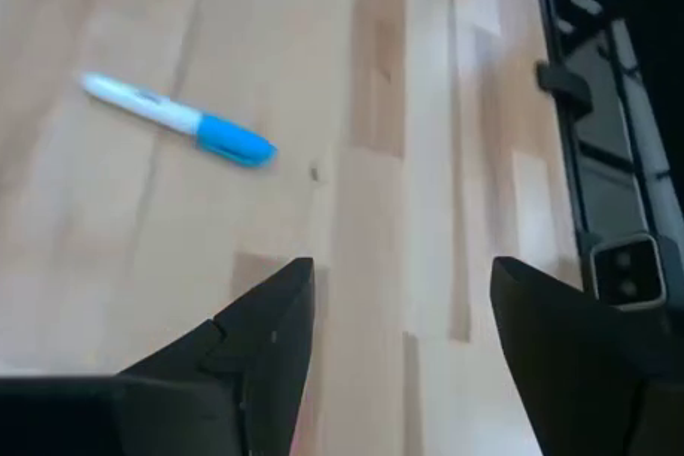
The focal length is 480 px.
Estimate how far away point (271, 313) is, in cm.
7.6
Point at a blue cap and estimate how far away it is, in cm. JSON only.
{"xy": [233, 142], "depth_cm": 22.8}
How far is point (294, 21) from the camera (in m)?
0.287
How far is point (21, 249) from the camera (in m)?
0.181
